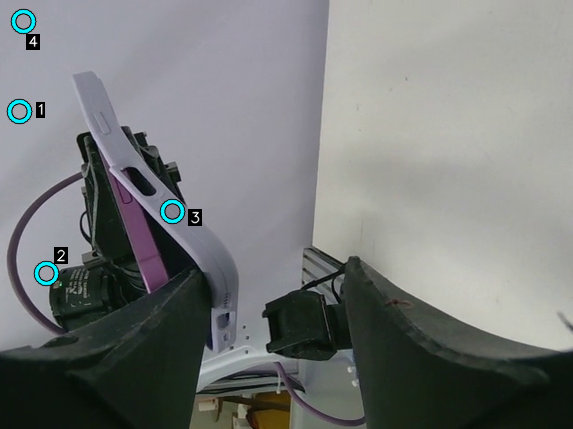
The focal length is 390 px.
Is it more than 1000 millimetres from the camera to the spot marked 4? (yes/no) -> No.
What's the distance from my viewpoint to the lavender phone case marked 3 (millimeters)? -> Around 133 millimetres.
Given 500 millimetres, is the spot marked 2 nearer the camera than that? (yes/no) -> No.
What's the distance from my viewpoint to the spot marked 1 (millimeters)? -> Around 653 millimetres.
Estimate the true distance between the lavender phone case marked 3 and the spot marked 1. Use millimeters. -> Around 690 millimetres.
